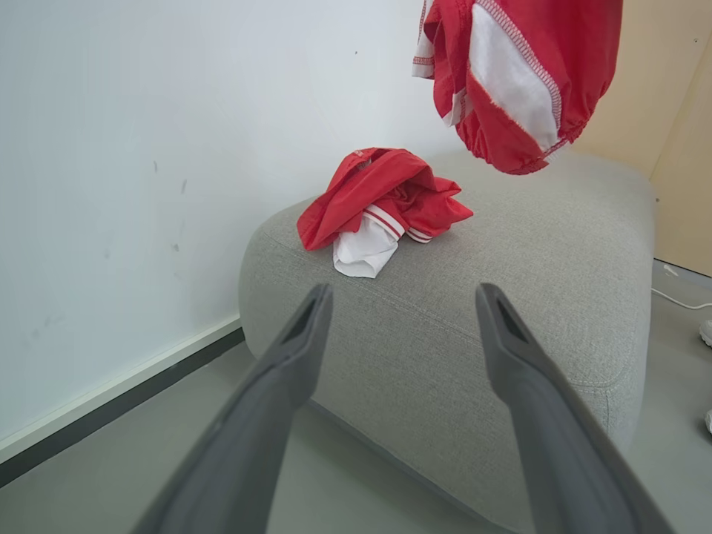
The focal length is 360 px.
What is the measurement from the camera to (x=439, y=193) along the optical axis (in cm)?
43.0

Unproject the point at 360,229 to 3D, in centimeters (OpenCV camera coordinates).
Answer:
(0.7, -4.5, 44.1)

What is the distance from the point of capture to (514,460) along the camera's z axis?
347mm

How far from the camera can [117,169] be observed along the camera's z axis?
0.493 meters

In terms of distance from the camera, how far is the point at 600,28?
0.690 ft

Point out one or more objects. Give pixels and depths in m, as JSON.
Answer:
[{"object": "wall", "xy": [322, 109], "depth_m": 0.714}, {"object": "grey seat", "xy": [559, 267], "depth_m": 0.430}]

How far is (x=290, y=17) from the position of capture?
59.5 cm

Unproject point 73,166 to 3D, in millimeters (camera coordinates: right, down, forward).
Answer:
(-331, -118, 455)

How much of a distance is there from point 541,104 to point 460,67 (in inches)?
2.35

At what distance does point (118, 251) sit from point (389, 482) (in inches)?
20.38

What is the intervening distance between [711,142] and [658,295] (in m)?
0.529

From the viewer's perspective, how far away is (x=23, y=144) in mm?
412

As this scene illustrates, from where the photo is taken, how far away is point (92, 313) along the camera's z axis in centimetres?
52.8

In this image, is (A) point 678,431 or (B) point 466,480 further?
(A) point 678,431

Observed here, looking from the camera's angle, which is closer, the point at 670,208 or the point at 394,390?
the point at 394,390

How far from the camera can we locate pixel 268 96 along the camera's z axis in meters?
0.621

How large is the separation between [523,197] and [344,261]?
0.376 metres

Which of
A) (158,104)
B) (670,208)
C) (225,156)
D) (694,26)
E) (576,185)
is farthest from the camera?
(670,208)
